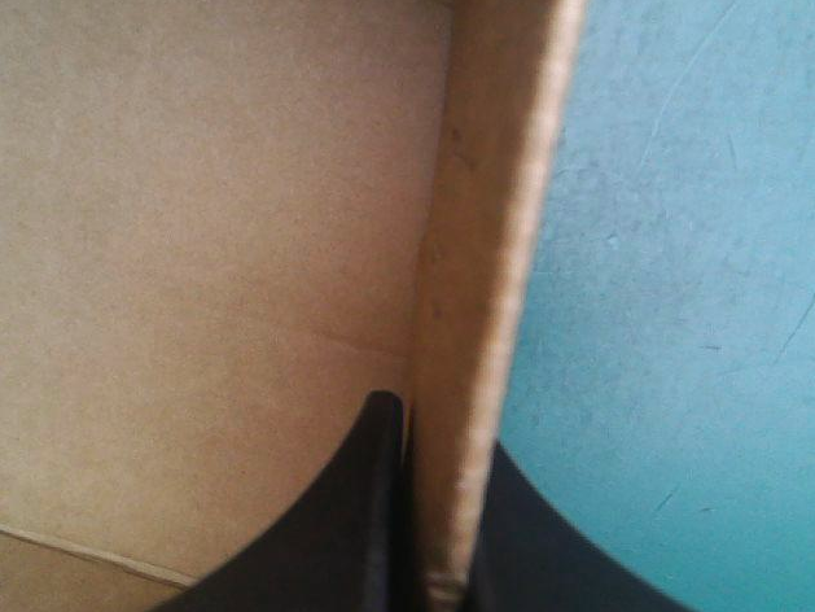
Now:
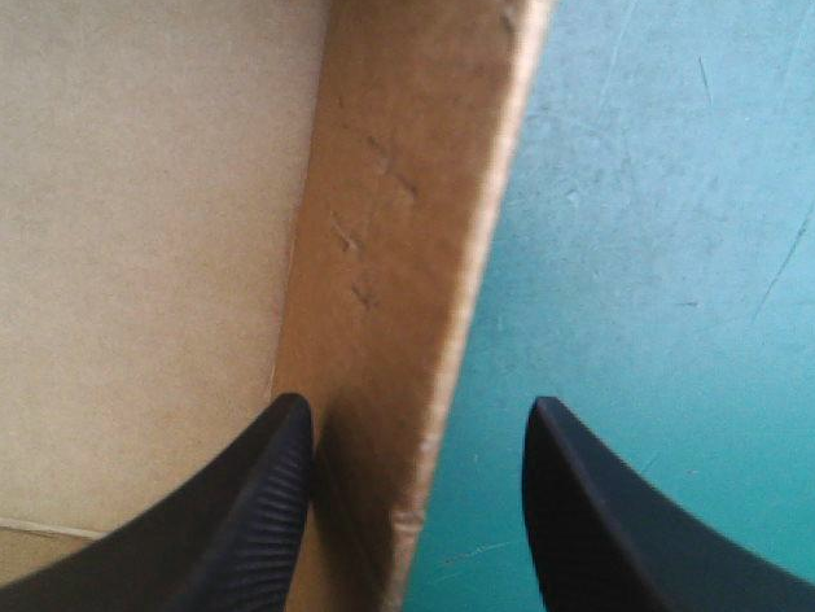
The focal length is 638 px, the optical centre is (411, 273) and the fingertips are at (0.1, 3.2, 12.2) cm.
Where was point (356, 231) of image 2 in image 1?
[440, 238]
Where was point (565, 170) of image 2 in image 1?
[607, 217]
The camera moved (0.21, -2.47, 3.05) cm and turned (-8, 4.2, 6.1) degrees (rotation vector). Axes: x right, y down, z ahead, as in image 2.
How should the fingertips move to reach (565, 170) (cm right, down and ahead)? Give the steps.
Same point in image 1: (607, 217)
Lens distortion: small
Corrected for the turn = (607, 217) rotated by (8, -4.2, -6.1) degrees = (549, 109)
Shift in y = 109 - 170 = -61 px
Pixels from centre = 109 - 273 = -164 px
Depth = (focal length * move down - pixels from centre * move ahead) / shift = (638 * (-2.47) - (-164) * 3.05) / (-61) = (-1575.86 - (-500.2)) / (-61) = -1075.66 / (-61) = 17.6 cm
Right of the camera = (x - centre x) * depth / focal length = (565 - 411) * 17.6 / 638 = 4.2 cm
Down from the camera = (y - centre y) * depth / focal length = (170 - 273) * 17.6 / 638 = -2.8 cm
Offset = (right, down, depth) - fingertips = (4.2, -2.8, 17.6) - (0.1, 3.2, 12.2) = (4.1, -6.0, 5.4) cm
Would closing now pinch that exact spot? no
